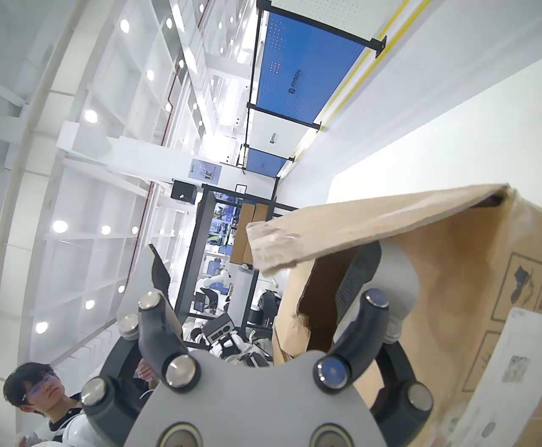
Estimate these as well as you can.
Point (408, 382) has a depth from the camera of 0.066 meters.
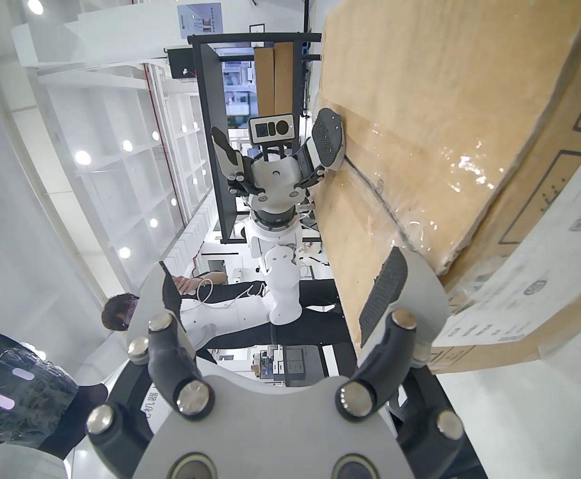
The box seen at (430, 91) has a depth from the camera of 0.097 meters.
